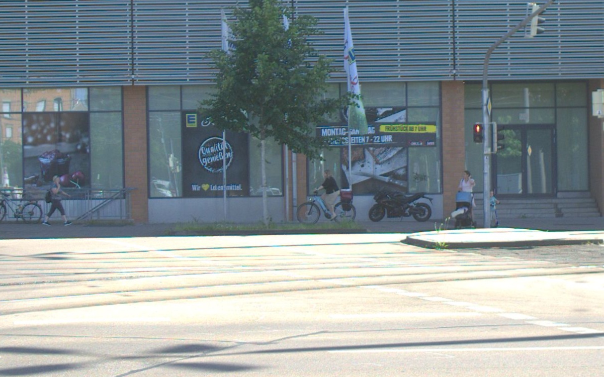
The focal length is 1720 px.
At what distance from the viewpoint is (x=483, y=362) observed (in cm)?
1291

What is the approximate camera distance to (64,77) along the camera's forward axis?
188 ft

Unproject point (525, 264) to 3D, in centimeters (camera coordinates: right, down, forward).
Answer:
(332, 111, 2564)

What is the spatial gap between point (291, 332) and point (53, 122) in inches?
1728

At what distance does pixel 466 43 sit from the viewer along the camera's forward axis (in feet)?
189

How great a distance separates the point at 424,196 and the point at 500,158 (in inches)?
222

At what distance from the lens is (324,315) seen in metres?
16.6

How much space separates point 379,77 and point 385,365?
149ft

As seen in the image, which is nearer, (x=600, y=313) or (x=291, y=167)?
(x=600, y=313)

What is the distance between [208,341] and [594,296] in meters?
6.06

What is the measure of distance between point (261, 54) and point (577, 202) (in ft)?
49.5

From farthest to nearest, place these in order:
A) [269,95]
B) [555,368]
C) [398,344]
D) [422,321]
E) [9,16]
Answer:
[9,16] → [269,95] → [422,321] → [398,344] → [555,368]

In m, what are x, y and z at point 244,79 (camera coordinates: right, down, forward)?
(-1.58, -3.01, 47.78)

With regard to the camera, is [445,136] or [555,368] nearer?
[555,368]

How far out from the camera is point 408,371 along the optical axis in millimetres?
12121

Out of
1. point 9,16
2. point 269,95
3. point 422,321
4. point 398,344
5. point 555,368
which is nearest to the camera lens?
point 555,368

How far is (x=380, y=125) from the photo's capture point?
55.4 metres

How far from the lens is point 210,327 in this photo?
1561cm

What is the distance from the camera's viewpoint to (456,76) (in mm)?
57526

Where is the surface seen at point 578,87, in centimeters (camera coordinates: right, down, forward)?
(964, -351, 6037)

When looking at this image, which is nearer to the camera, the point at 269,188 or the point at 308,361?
the point at 308,361

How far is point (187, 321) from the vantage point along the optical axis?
16047 mm

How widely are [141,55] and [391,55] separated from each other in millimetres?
8358
